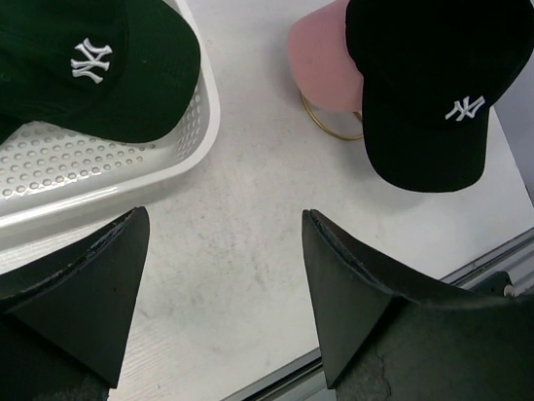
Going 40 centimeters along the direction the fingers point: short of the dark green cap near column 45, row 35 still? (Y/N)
N
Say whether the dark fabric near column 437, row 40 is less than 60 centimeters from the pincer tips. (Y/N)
Y
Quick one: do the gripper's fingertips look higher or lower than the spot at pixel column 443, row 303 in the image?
higher
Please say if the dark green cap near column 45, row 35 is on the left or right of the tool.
left
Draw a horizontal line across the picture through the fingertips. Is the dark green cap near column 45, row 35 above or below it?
above
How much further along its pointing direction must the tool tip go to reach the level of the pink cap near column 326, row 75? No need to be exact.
approximately 29 centimeters
